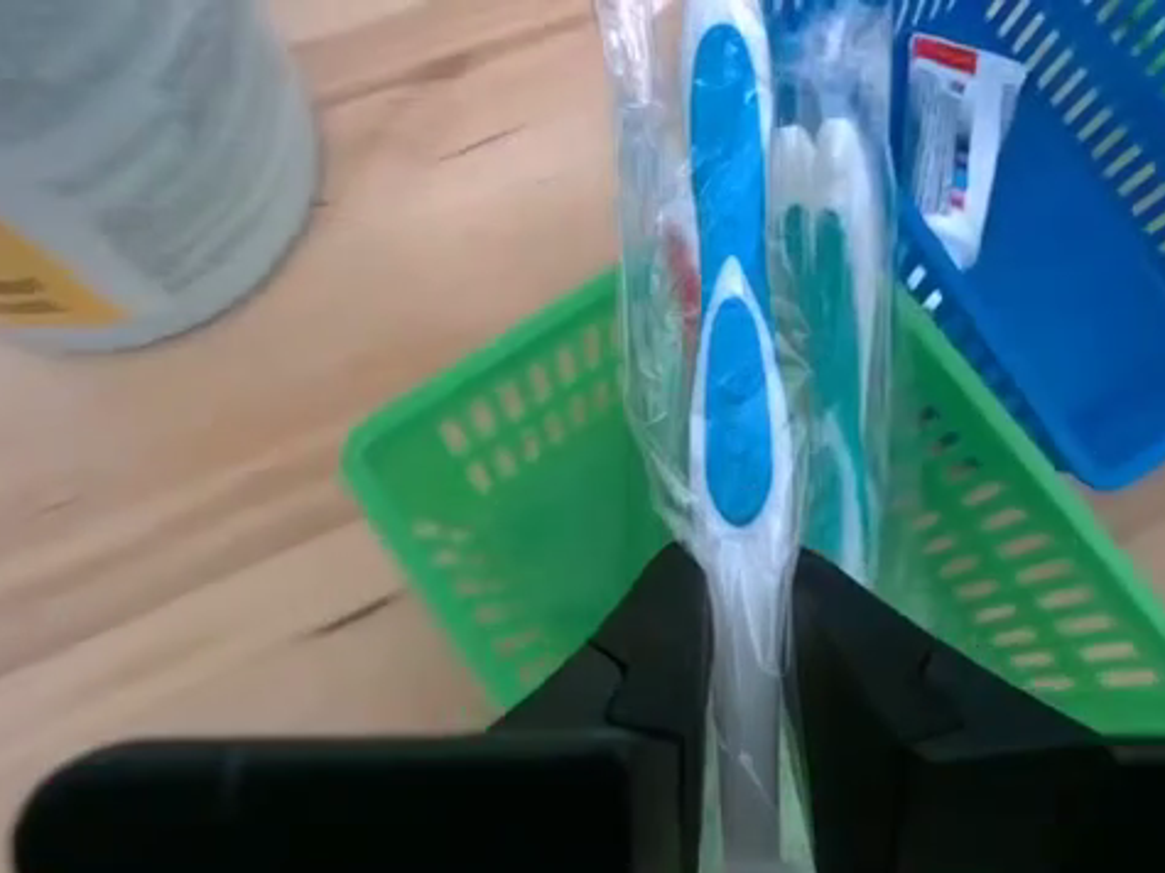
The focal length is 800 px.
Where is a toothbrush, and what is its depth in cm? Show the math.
Pixel: (741, 430)
Endpoints: (691, 435), (792, 431)
Size in the image = √((792 − 691)² + (435 − 431)²) = 101 px
True size ≈ 1.3 cm
Depth = focal length × true size / size in the image = 800 × 1.3 / 101 = 10.3 cm
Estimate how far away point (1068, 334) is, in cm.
22.9
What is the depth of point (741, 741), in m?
0.094
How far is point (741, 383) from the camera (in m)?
0.102
